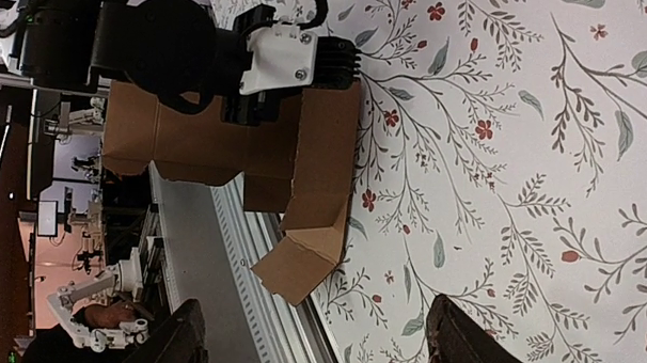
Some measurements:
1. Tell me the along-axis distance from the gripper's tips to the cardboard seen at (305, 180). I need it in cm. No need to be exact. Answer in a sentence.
The axial distance from the jaws to the cardboard seen at (305, 180) is 19 centimetres.
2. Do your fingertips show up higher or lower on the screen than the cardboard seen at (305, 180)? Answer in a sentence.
In the image, the fingertips appear lower than the cardboard seen at (305, 180).
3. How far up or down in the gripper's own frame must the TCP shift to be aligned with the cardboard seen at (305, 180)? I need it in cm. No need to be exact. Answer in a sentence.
The TCP, moving up or down in the tool frame to center on the cardboard seen at (305, 180), needs to go 8 centimetres down.
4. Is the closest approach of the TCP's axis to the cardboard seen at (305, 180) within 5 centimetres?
no
